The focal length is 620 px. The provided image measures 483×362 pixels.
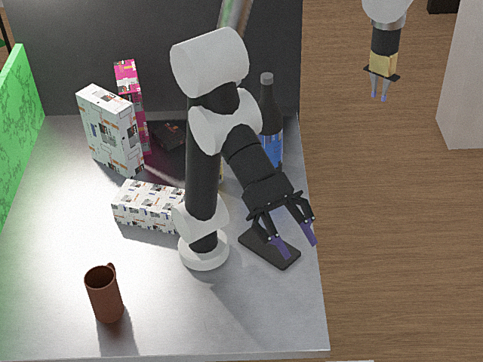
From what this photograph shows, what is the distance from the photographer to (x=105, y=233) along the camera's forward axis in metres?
1.51

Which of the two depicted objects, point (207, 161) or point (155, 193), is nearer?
point (207, 161)

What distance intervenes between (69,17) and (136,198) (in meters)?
0.56

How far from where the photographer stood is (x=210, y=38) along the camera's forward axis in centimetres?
98.5

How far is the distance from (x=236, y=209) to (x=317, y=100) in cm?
201.8

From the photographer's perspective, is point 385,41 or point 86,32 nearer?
point 385,41

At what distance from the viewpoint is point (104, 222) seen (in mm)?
1541

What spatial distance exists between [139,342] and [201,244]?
0.25 metres

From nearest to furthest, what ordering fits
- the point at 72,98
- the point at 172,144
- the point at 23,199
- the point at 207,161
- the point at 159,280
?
the point at 207,161 → the point at 159,280 → the point at 23,199 → the point at 172,144 → the point at 72,98

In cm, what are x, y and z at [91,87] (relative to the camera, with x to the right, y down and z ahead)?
(-39.1, -24.3, 160.7)

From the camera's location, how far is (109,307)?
4.214 feet

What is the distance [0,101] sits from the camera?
1556mm

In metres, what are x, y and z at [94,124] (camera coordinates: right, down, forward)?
(-0.384, -0.149, 1.613)

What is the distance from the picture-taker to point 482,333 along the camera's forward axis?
7.536 ft

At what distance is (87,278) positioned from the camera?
4.191 ft

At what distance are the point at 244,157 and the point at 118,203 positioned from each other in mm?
562

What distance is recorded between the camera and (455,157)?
3.05 meters
